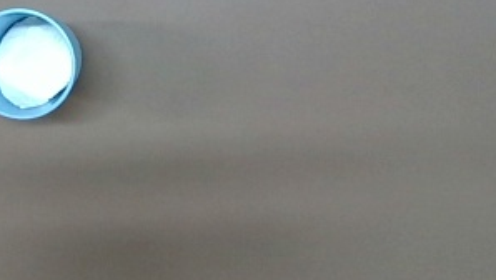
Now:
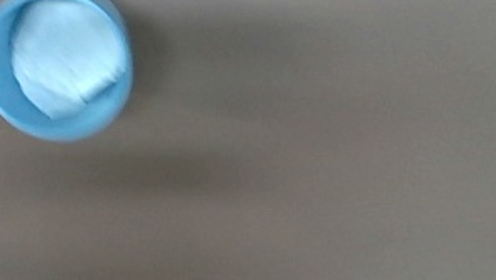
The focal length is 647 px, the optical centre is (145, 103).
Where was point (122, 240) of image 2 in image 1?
[91, 227]
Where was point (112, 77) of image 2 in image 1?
[68, 77]
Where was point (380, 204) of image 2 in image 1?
[299, 183]
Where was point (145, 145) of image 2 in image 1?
[105, 145]
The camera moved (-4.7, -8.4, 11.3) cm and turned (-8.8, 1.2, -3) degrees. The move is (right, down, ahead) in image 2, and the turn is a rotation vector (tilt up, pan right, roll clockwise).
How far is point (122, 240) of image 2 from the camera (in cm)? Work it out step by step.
Same point in image 1: (91, 227)
Lens distortion: small
Corrected for the turn = (91, 227) rotated by (8.8, -1.2, 3) degrees = (75, 123)
Disparity in y = 123 - 240 = -117 px
Pixels from centre = 123 - 103 = 20 px
Depth = (focal length * move down - pixels from centre * move ahead) / disparity = (647 * (-8.4) - 20 * 11.3) / (-117) = (-5434.8 - 226) / (-117) = -5660.8 / (-117) = 48.4 cm
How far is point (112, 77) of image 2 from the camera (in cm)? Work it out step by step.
Same point in image 1: (68, 77)
Lens distortion: small
Corrected for the turn = (68, 77) rotated by (8.8, -1.2, 3) degrees = (57, -29)
Disparity in y = -29 - 77 = -106 px
Pixels from centre = -29 - 103 = -132 px
Depth = (focal length * move down - pixels from centre * move ahead) / disparity = (647 * (-8.4) - (-132) * 11.3) / (-106) = (-5434.8 - (-1491.6)) / (-106) = -3943.2 / (-106) = 37.2 cm
